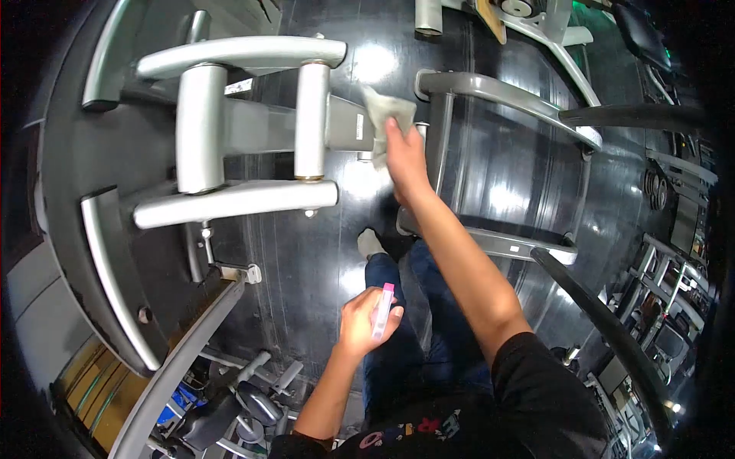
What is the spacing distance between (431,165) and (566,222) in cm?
92.7

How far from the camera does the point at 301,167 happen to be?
26.4 centimetres

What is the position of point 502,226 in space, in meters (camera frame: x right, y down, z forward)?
(0.688, -0.071, 1.035)

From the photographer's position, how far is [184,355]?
0.56 m

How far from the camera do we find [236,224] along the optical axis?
42.48 inches

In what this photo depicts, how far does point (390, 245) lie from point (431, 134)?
0.54 metres

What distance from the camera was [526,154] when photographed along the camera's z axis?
2.950 ft

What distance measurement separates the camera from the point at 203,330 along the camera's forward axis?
2.287ft

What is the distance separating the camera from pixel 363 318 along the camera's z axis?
345 millimetres

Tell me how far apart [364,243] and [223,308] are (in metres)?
0.71

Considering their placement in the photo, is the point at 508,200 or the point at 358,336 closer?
the point at 358,336

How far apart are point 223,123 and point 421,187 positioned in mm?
256

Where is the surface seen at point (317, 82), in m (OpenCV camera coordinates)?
(-0.055, -0.182, 0.222)

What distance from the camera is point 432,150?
2.717 ft

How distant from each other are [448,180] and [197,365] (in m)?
2.76

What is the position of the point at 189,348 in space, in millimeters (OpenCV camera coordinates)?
(-632, 388, 603)

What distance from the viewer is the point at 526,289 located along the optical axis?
46.07 inches

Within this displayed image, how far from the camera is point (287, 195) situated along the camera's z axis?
0.840 feet

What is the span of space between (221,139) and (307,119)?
0.10 meters
